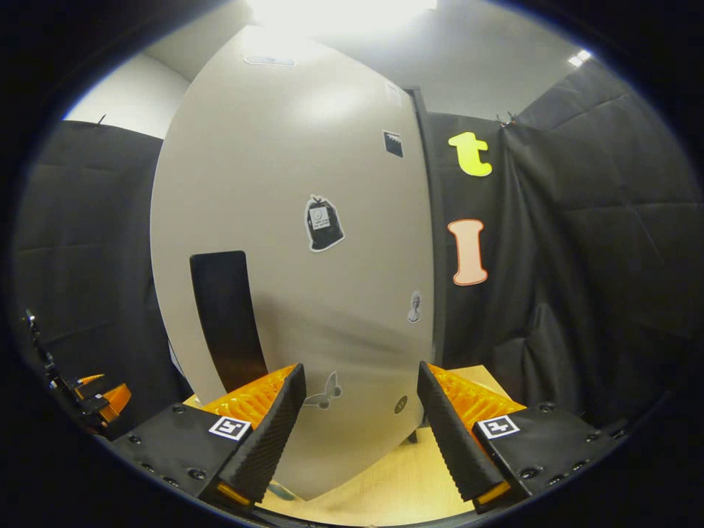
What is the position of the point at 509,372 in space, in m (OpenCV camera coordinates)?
(0.748, 0.584, 0.809)

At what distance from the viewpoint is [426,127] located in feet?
1.078

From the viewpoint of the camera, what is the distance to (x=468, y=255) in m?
0.878

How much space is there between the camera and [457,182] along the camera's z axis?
865 millimetres

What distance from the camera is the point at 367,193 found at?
0.806 feet

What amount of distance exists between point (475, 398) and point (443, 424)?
22 millimetres

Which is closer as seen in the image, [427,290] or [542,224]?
[427,290]

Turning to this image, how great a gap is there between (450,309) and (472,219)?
442mm

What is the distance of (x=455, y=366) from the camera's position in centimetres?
89.1

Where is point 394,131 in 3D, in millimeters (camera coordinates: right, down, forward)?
(58, -216, 280)

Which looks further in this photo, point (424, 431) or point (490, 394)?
point (424, 431)

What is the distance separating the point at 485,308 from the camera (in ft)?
2.897

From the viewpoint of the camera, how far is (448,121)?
0.868 metres

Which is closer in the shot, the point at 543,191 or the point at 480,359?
the point at 543,191

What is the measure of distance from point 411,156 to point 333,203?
0.610ft

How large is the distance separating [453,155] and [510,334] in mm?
963

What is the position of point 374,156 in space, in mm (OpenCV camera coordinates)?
(26, -146, 251)

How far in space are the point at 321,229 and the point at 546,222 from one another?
0.955 m

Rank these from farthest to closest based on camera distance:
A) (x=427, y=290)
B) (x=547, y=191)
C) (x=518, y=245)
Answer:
(x=518, y=245)
(x=547, y=191)
(x=427, y=290)

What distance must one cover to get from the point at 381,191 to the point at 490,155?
97.9 centimetres

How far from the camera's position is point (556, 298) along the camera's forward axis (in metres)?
0.677

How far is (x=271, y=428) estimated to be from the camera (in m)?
0.072

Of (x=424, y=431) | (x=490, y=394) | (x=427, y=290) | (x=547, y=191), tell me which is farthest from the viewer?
(x=547, y=191)
